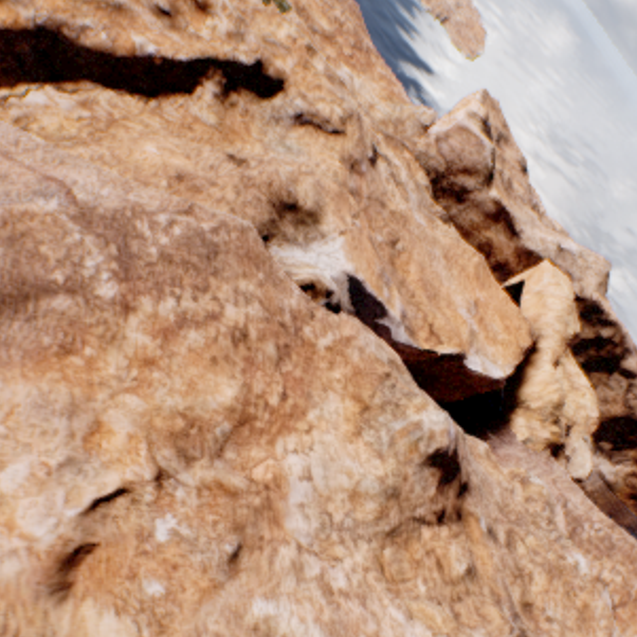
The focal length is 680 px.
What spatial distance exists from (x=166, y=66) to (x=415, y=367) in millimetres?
20003

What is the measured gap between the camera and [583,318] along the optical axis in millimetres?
63195

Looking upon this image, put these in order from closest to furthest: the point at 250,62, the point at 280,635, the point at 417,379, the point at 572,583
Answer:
the point at 280,635 < the point at 572,583 < the point at 250,62 < the point at 417,379

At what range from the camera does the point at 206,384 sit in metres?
22.1

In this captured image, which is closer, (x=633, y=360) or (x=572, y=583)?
(x=572, y=583)

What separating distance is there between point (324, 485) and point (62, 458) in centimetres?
946

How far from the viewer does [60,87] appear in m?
29.9

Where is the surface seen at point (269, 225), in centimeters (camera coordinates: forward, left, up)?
(3007, 194, 371)

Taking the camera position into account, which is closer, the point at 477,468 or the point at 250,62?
the point at 477,468

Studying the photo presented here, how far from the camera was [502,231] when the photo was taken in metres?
60.8

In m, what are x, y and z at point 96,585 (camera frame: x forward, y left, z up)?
(16.04, 5.36, -6.52)

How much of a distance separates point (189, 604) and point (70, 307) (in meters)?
8.77

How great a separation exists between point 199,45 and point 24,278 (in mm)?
20567

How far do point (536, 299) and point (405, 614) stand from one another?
126 ft

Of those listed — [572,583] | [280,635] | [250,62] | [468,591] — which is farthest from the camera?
[250,62]

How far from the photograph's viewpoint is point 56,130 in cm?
2880

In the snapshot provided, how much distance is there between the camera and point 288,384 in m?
25.0

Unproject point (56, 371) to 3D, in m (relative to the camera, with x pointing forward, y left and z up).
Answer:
(18.48, 6.85, -1.54)

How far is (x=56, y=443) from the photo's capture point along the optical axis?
692 inches

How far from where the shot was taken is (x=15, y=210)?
778 inches

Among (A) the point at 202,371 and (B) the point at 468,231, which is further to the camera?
(B) the point at 468,231

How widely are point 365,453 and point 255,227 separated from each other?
10658 mm

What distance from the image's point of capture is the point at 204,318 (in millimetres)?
23260
